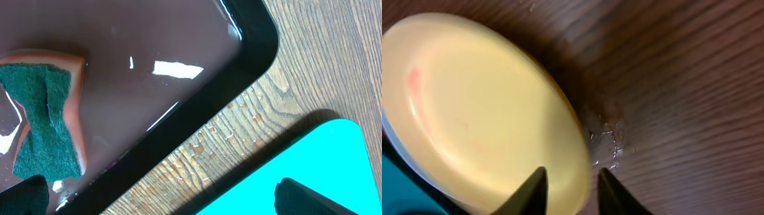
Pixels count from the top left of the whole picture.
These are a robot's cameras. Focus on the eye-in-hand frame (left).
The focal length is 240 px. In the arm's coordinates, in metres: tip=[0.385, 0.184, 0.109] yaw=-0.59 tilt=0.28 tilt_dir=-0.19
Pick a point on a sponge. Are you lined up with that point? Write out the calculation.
Sponge: at (45, 119)
Spot straight below the gripper: (127, 101)
Offset right in the picture ≈ -0.059 m
Offset up in the picture ≈ 0.000 m
Picture right, in the arm's axes = (cos(yaw), sin(yaw)) = (cos(-0.59), sin(-0.59)) = (0.831, -0.556)
Picture up, in the arm's axes = (-sin(yaw), cos(yaw)) = (0.556, 0.831)
Move = offset right × picture right + offset up × picture up = -0.059 × (0.831, -0.556) + 0.000 × (0.556, 0.831) = (-0.049, 0.033) m
New position = tip + move = (0.385, 0.184) + (-0.049, 0.033) = (0.336, 0.217) m
Length of the move = √((-0.049)² + 0.033²) = 0.059 m
Lined up (within 0.02 m)? 0.059 ≥ 0.02, so no
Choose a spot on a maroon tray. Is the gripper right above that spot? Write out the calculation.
Maroon tray: at (146, 32)
Spot straight below the gripper: (127, 101)
Offset right in the picture ≈ 0.017 m
Offset up in the picture ≈ 0.054 m
Picture right, in the arm's axes = (cos(yaw), sin(yaw)) = (cos(-0.59), sin(-0.59)) = (0.831, -0.556)
Picture up, in the arm's axes = (-sin(yaw), cos(yaw)) = (0.556, 0.831)
Move = offset right × picture right + offset up × picture up = 0.017 × (0.831, -0.556) + 0.054 × (0.556, 0.831) = (0.044, 0.035) m
New position = tip + move = (0.385, 0.184) + (0.044, 0.035) = (0.429, 0.219) m
Length of the move = √(0.044² + 0.035²) = 0.056 m
Lined up (within 0.02 m)? 0.056 ≥ 0.02, so no
